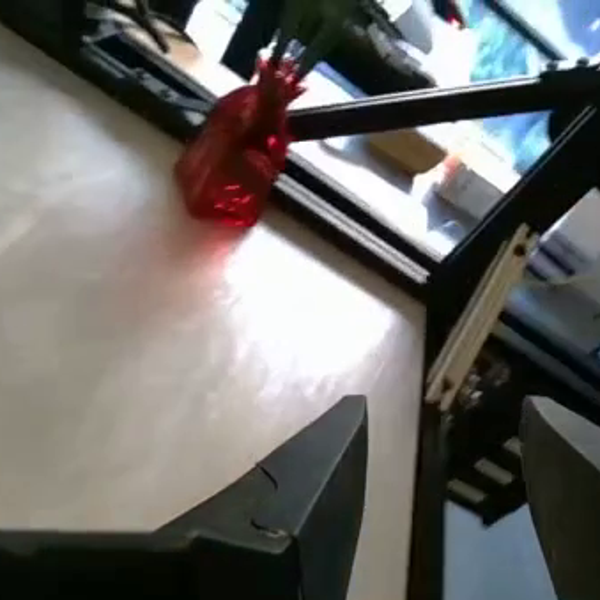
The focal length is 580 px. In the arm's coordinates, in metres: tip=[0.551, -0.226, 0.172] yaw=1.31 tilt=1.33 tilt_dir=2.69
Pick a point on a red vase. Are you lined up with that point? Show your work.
Red vase: at (230, 161)
Where the gripper would land if it went straight down: below the picture
Offset right in the picture ≈ -0.047 m
Offset up in the picture ≈ 0.281 m
Picture right, in the arm's axes = (cos(yaw), sin(yaw)) = (cos(1.31), sin(1.31)) = (0.258, 0.966)
Picture up, in the arm's axes = (-sin(yaw), cos(yaw)) = (-0.966, 0.258)
Move = offset right * picture right + offset up * picture up = -0.047 * (0.258, 0.966) + 0.281 * (-0.966, 0.258) = (-0.284, 0.027) m
New position = tip + move = (0.551, -0.226) + (-0.284, 0.027) = (0.267, -0.199) m
Length of the move = sqrt((-0.284)^2 + 0.027^2) = 0.285 m
Lined up (within 0.02 m)? 0.285 >= 0.02, so no
